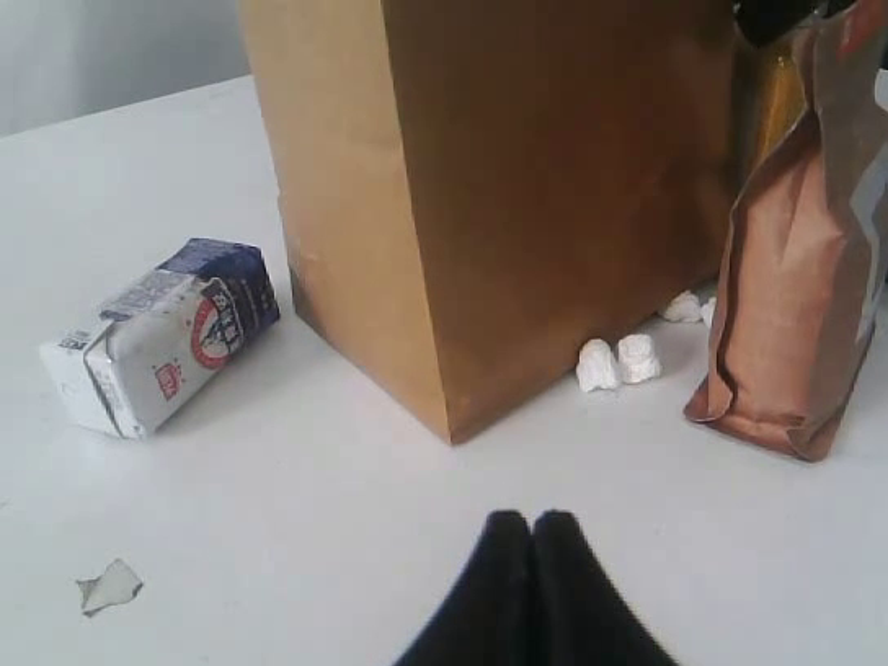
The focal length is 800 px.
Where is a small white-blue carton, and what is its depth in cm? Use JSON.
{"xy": [165, 335], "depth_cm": 35.7}
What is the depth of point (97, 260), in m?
0.50
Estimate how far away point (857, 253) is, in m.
0.30
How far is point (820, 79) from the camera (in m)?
0.27
